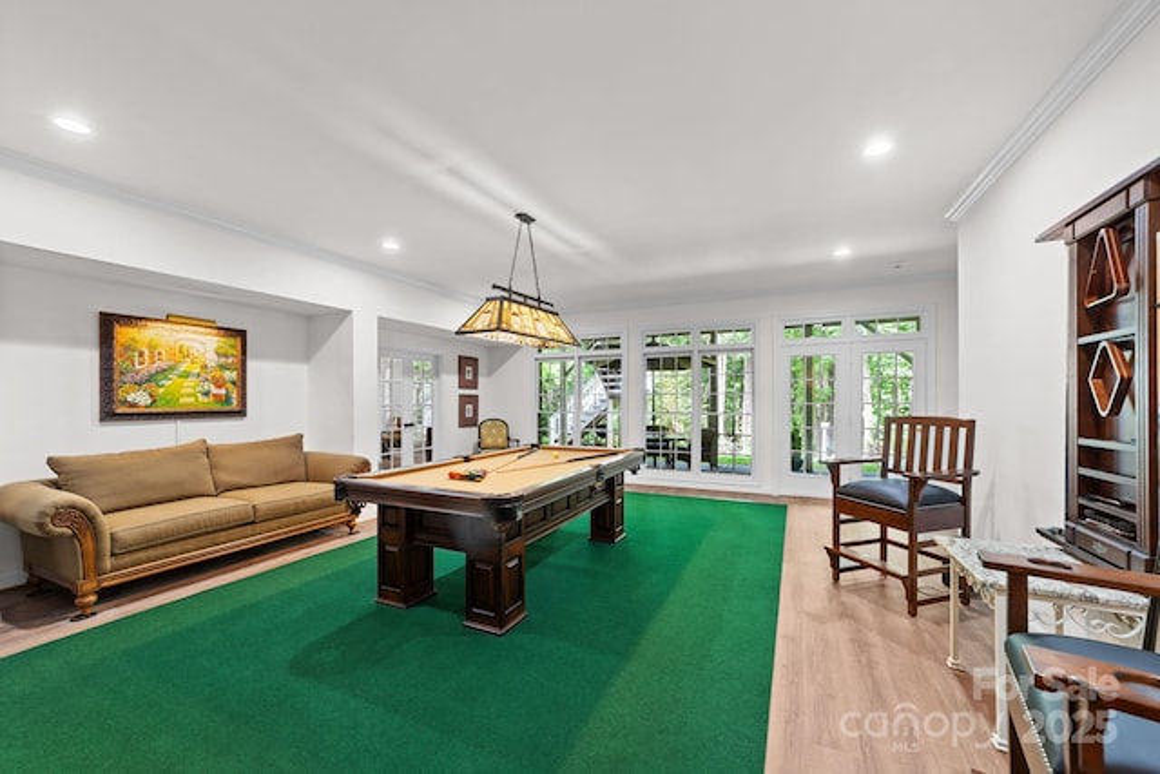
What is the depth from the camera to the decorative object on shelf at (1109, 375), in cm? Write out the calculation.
Edge pixels: (1119, 346), (1098, 415)
Real size across the line of sight ≈ 24.5 cm
Size in pixels = √((1119 − 1098)² + (415 − 346)²) = 72 px
Focal length ≈ 480 px
Depth = focal length × real size / size in pixels = 480 × 24.5 / 72 = 163.3 cm
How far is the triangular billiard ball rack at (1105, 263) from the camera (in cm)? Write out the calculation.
Edge pixels: (1107, 226), (1097, 307)
Real size across the line of sight ≈ 27.8 cm
Size in pixels = √((1107 − 1097)² + (307 − 226)²) = 82 px
Depth = focal length × real size / size in pixels = 480 × 27.8 / 82 = 162.7 cm
